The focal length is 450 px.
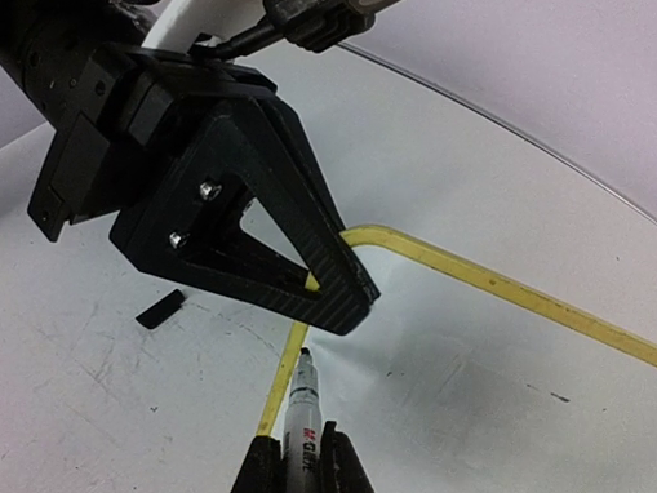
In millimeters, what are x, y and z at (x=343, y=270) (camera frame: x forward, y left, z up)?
(136, -5, -7)

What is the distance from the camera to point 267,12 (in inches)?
4.59

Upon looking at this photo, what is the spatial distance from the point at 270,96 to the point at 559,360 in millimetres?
134

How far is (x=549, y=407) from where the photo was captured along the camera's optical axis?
0.131 meters

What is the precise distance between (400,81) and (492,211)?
0.250 meters

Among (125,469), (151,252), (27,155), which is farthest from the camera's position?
(27,155)

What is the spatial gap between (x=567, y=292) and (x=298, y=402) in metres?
0.344

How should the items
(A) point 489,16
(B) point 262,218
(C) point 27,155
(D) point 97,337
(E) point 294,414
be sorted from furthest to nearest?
(A) point 489,16 → (C) point 27,155 → (B) point 262,218 → (D) point 97,337 → (E) point 294,414

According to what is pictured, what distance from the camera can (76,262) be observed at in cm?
36.0

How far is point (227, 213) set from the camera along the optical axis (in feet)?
0.505

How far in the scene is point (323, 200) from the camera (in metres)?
0.144

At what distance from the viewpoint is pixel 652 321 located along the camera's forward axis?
0.352 meters

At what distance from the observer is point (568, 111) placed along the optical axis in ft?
1.607

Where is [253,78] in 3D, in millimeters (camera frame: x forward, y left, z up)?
(160, 28, 65)

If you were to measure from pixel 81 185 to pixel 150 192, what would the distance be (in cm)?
2.4

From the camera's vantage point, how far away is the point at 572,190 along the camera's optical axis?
458 mm

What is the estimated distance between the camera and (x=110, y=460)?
258mm

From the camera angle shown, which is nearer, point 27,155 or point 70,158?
point 70,158

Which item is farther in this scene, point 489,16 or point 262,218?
point 489,16

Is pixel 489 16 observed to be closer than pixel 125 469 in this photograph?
No

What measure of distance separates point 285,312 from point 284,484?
6.9 centimetres

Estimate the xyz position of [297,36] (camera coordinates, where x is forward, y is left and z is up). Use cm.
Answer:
(12.4, 0.9, 6.4)

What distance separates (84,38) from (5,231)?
357 millimetres
